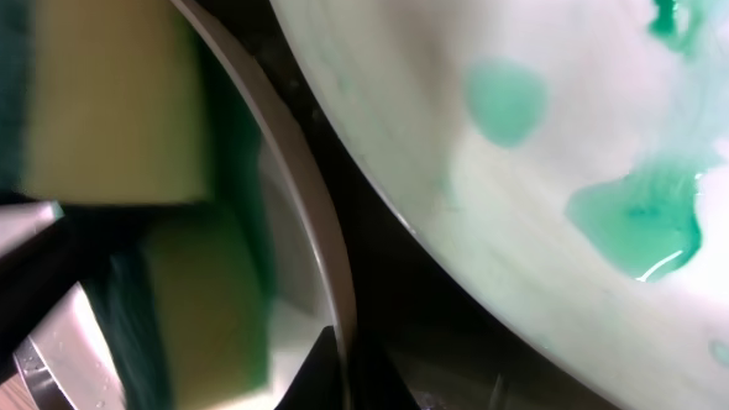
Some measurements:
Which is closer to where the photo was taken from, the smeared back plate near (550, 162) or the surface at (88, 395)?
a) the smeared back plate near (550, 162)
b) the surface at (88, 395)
a)
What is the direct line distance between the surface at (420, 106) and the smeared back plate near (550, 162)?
0.8 inches
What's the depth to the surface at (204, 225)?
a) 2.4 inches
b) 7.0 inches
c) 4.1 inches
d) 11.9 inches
c)
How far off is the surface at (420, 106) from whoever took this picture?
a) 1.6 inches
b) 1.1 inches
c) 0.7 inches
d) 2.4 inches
d)
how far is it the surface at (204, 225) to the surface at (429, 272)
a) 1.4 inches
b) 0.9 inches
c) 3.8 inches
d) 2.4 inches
d)
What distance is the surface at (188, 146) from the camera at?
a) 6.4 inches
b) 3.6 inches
b)
